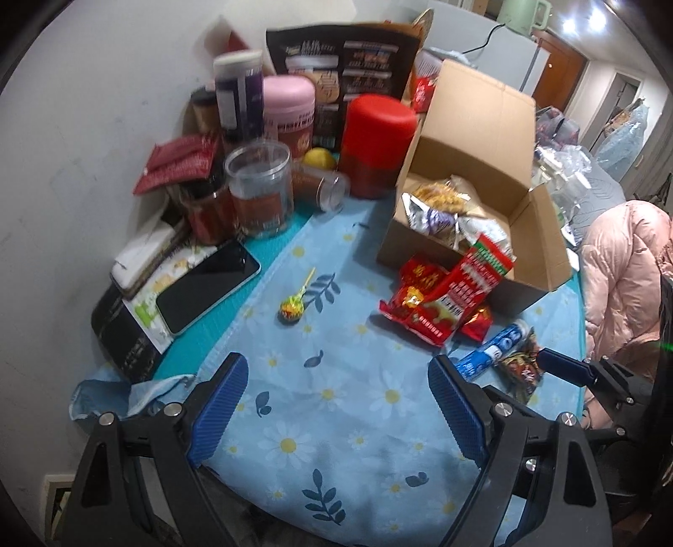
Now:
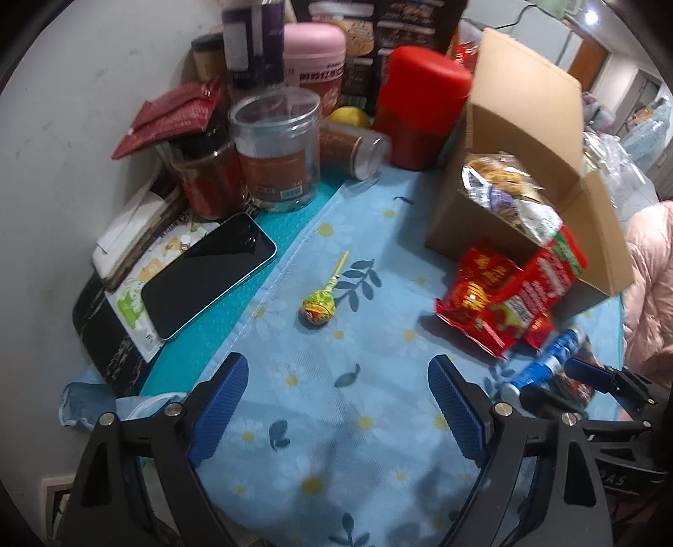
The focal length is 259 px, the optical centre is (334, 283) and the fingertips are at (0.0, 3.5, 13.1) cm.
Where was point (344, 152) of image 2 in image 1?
[311, 190]
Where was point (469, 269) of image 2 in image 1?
[408, 277]
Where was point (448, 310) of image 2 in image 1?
[391, 309]
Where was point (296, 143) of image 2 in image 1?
[274, 187]
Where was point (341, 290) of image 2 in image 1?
[309, 297]
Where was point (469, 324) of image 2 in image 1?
[408, 319]
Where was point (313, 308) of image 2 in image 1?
[287, 308]
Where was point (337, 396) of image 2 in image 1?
[306, 374]
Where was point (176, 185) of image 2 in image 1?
[182, 216]
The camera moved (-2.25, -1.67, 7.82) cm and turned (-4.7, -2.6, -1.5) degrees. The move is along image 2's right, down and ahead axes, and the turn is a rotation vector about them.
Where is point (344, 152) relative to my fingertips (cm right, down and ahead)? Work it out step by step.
Same point in image 1: (311, 190)
Lens distortion: too large to triangulate
Depth ~ 24.5 cm
Right of the camera ~ 1.0 cm
Down from the camera ~ -13.7 cm
From the fingertips = (right, down, depth) - fingertips = (1.0, -13.7, 24.5) - (0.0, 3.5, 13.1) = (1.0, -17.2, 11.4) cm
Would closing now pinch that exact spot? no
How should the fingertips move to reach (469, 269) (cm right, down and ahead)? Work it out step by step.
Same point in image 1: (408, 277)
Lens distortion: too large to triangulate
Depth ~ 21.4 cm
Right of the camera ~ 12.3 cm
Down from the camera ~ -1.3 cm
From the fingertips = (right, down, depth) - fingertips = (12.3, -1.3, 21.4) - (0.0, 3.5, 13.1) = (12.3, -4.8, 8.3) cm
Would closing now pinch that exact spot? no
